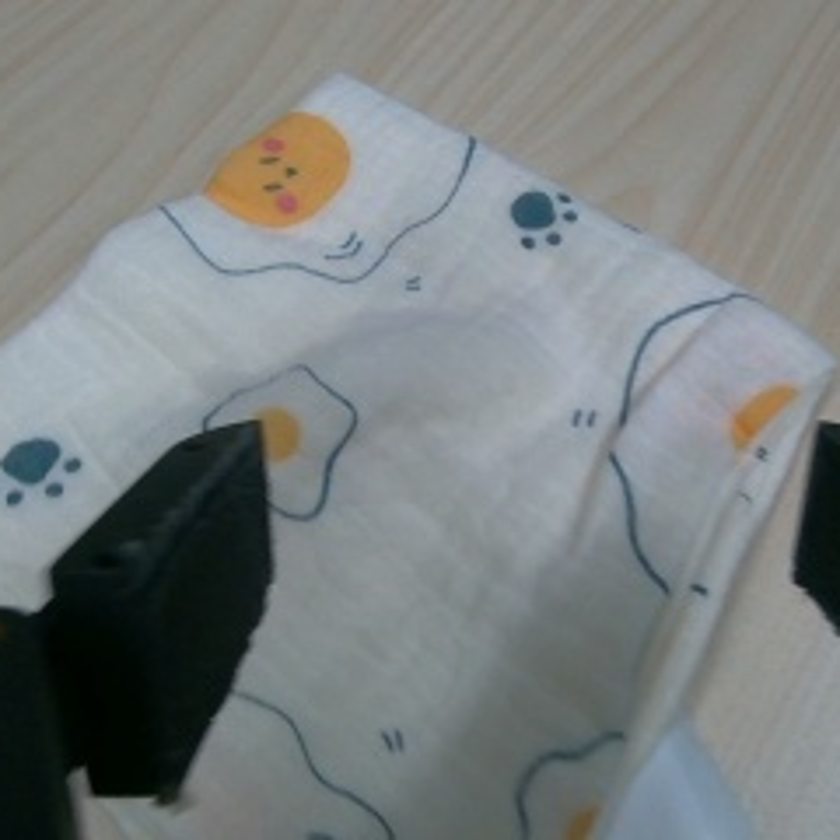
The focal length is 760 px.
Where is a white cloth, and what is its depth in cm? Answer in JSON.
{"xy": [533, 397], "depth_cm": 15.4}
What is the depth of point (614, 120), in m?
0.202
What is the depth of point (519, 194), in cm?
17.6
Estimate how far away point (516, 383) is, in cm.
15.5
